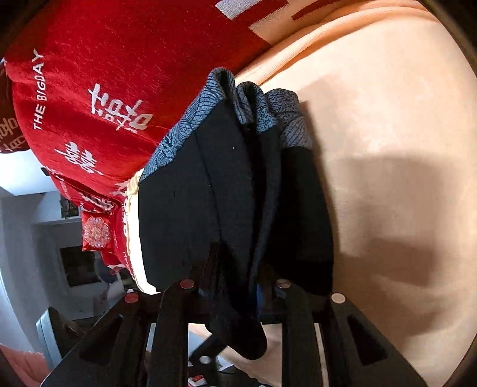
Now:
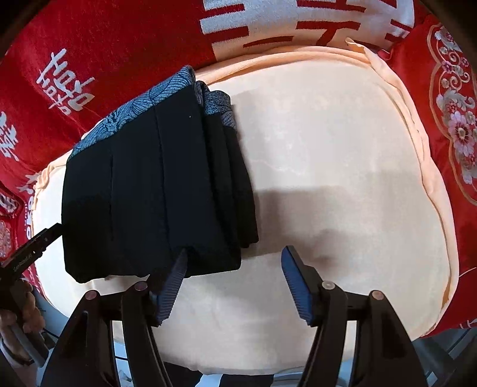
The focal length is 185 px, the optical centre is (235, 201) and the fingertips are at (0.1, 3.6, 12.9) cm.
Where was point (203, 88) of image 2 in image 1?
[251, 91]
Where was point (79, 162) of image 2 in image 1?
[146, 189]
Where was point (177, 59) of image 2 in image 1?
[217, 59]
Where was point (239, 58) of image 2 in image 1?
[298, 33]
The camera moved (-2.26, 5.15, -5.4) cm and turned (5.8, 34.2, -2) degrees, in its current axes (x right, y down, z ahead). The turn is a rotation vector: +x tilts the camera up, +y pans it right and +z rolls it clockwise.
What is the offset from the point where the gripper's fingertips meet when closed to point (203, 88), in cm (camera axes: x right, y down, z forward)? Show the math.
Match in image 1: (251, 91)
Lens distortion: too large to triangulate
Depth ≈ 16.2 cm
Right of the camera ≈ -3.3 cm
Down from the camera ≈ -11.7 cm
From the fingertips = (right, down, depth) − fingertips = (-3.3, -11.7, 16.2) − (0.1, 3.6, 12.9) = (-3.4, -15.3, 3.3) cm
Between the fingers? no
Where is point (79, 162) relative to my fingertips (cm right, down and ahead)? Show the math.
Match in image 1: (146, 189)
Lens distortion: too large to triangulate
Depth ≈ 17.4 cm
Right of the camera ≈ -20.6 cm
Down from the camera ≈ -5.1 cm
From the fingertips = (right, down, depth) − fingertips = (-20.6, -5.1, 17.4) − (0.1, 3.6, 12.9) = (-20.7, -8.7, 4.5) cm
Between the fingers? no
